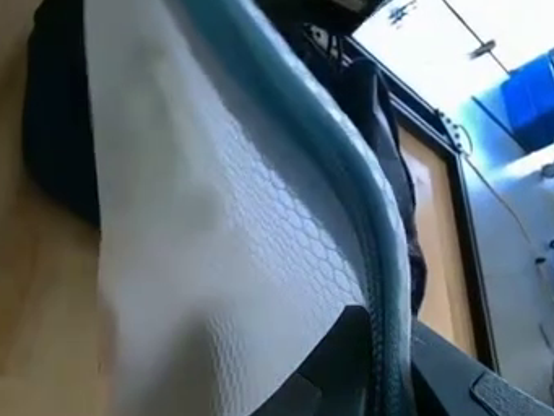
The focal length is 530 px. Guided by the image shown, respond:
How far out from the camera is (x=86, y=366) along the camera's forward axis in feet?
1.088

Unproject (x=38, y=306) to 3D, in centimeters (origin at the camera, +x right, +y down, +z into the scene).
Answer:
(-14.3, 6.0, 32.8)

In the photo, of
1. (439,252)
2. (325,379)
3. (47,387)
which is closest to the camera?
(325,379)

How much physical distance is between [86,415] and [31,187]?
148mm

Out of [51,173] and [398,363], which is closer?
[398,363]

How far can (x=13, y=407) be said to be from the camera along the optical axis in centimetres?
29.7

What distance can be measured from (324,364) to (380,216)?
1.10 inches

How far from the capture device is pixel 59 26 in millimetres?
386

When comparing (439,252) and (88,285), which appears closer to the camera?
(88,285)

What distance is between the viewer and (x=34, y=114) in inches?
14.38

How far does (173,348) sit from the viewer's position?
0.479 feet

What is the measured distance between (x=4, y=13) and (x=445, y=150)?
24.61 inches

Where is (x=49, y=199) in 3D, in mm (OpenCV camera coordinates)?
(-148, -5, 361)

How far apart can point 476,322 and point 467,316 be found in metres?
0.021

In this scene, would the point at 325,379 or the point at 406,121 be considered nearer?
the point at 325,379

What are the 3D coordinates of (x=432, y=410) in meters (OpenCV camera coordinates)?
(0.021, 0.027, 0.067)

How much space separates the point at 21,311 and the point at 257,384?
0.233 m

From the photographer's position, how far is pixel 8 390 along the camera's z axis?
0.299m

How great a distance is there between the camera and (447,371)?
2.80 inches

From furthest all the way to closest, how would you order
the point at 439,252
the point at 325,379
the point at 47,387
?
the point at 439,252 > the point at 47,387 > the point at 325,379

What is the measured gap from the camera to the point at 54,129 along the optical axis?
360mm

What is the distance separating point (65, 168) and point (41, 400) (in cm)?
14.6

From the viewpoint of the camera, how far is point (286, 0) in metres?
0.254
